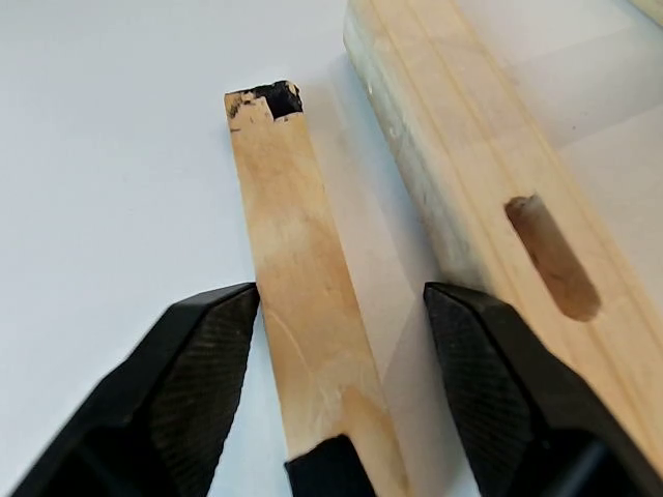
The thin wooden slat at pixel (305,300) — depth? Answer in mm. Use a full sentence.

The thin wooden slat at pixel (305,300) has a depth from the camera of 91 millimetres.

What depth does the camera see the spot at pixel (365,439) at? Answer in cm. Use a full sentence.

Measured from the camera, the spot at pixel (365,439) is 7.7 centimetres away.

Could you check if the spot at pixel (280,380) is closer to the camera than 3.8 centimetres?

no

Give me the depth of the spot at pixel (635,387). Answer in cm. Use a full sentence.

From where the picture was taken, the spot at pixel (635,387) is about 7.5 centimetres away.

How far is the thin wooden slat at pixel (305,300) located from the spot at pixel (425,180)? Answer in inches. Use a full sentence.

The straight-line distance between the thin wooden slat at pixel (305,300) and the spot at pixel (425,180) is 2.1 inches.

